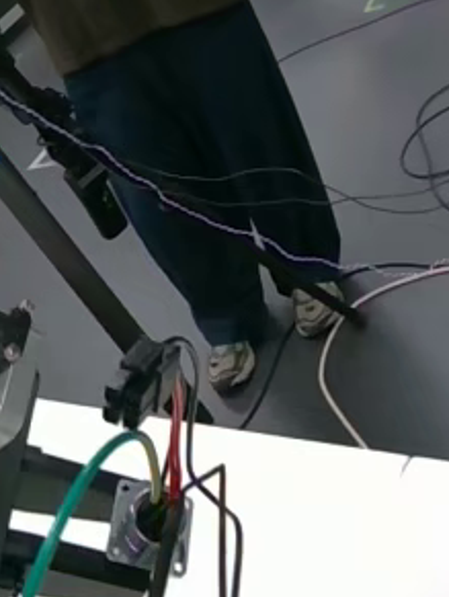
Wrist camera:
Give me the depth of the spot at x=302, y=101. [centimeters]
273.7 cm

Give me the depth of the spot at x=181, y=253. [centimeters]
176.9 cm

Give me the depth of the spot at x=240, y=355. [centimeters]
190.0 cm

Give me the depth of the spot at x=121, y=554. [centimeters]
32.8 cm

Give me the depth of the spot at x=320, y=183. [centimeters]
175.4 cm

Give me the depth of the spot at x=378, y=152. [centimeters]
229.0 cm

